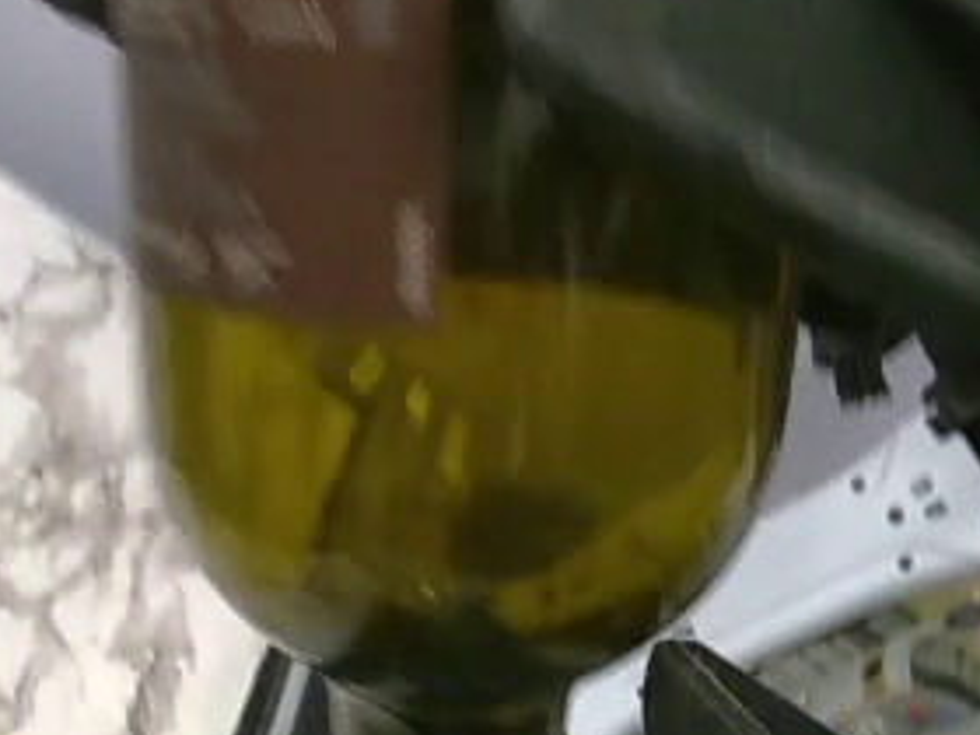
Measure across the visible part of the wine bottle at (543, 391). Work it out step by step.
Real size ≈ 6.7 cm
Endpoints: (155, 428), (789, 369)
Size in pixels = sqrt((789 - 155)^2 + (428 - 369)^2) = 637 px
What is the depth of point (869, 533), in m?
0.511
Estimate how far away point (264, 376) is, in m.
0.131
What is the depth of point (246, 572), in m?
0.146
